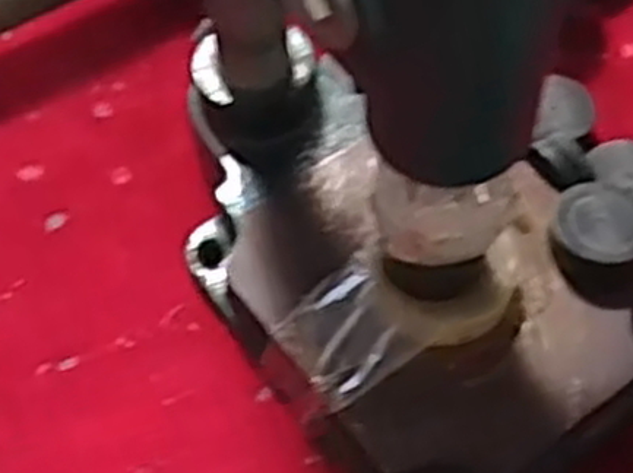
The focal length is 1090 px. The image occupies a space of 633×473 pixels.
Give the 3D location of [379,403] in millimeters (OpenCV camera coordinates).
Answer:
(20, 54, 350)

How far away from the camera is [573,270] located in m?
0.369

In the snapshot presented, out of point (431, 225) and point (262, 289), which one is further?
point (262, 289)

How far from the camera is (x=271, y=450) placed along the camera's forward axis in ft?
1.225

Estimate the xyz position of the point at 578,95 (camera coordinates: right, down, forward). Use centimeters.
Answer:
(10.3, -5.6, 43.1)

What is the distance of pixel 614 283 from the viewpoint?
1.211 feet

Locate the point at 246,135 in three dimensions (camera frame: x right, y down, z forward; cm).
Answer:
(-2.6, -3.8, 40.5)

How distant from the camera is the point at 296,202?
40.2 cm

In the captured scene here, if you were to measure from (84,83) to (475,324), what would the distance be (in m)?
0.206

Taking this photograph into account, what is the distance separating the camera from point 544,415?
347 millimetres

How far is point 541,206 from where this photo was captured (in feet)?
1.263

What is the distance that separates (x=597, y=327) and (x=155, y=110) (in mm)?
199

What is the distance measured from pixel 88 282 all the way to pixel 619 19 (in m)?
0.248

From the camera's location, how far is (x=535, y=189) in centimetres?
38.9

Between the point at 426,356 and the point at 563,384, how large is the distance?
1.75 inches

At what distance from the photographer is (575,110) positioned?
42.8 centimetres

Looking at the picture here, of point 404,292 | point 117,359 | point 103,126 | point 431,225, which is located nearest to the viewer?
point 431,225

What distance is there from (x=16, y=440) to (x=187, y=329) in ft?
0.234

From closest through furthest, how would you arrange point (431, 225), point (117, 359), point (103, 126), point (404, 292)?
point (431, 225), point (404, 292), point (117, 359), point (103, 126)

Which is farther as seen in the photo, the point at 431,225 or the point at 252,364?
the point at 252,364

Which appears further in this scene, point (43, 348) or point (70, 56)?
point (70, 56)

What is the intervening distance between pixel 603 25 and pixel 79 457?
27.3 centimetres

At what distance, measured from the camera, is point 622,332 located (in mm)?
359
